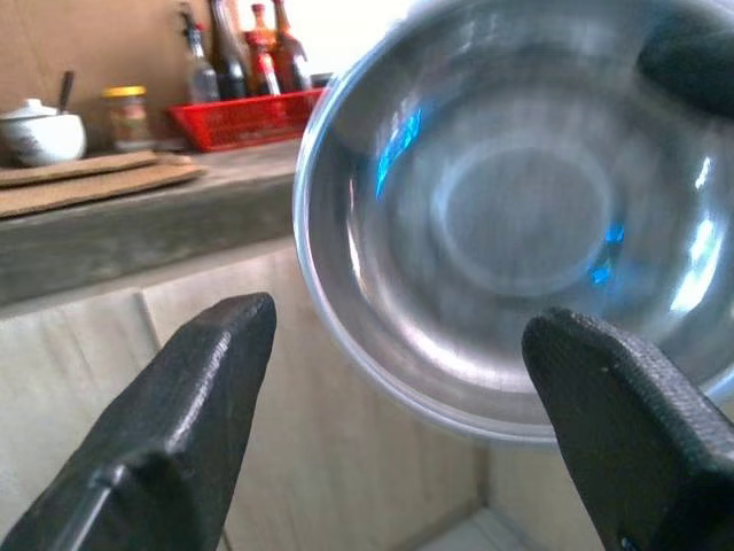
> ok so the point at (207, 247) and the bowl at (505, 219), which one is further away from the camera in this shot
the point at (207, 247)
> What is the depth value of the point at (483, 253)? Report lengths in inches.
7 inches
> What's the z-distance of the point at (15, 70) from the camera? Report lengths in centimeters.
86 centimeters
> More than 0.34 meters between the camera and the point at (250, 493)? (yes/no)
yes
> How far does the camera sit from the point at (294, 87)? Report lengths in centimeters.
92 centimeters
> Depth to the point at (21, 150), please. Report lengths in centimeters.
82 centimeters
